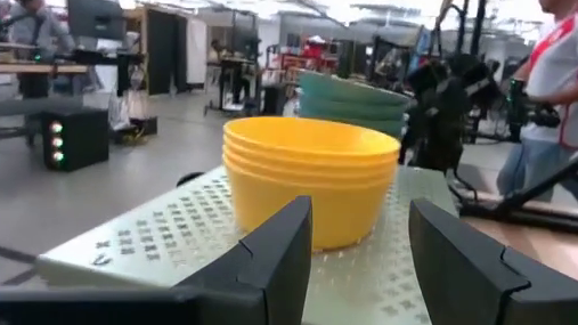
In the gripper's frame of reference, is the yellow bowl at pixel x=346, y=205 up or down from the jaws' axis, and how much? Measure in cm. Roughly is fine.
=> 5 centimetres down
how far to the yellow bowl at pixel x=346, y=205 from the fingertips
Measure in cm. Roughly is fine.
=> 11 centimetres
